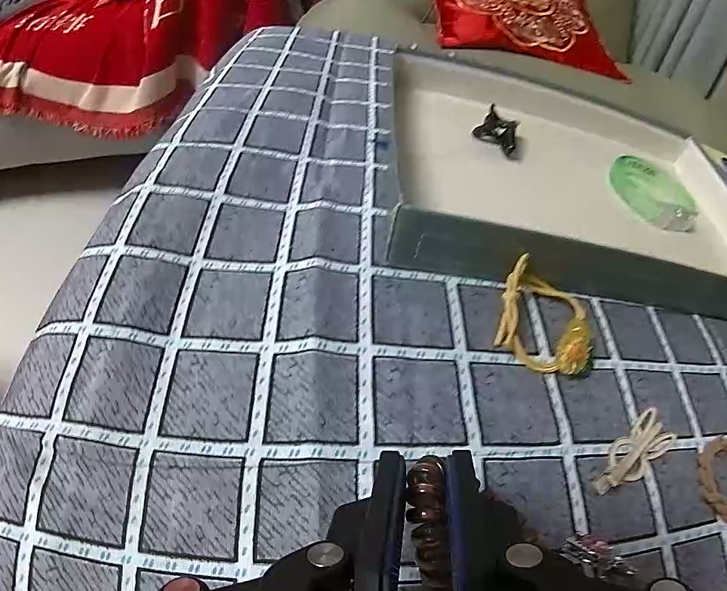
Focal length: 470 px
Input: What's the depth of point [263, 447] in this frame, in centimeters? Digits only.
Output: 14.9
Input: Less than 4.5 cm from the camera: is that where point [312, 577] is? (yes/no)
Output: no
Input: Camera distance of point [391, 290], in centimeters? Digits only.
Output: 20.1
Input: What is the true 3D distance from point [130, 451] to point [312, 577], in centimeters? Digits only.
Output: 10.2
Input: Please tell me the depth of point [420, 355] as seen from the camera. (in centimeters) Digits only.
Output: 18.0
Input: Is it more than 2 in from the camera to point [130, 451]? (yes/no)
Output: yes
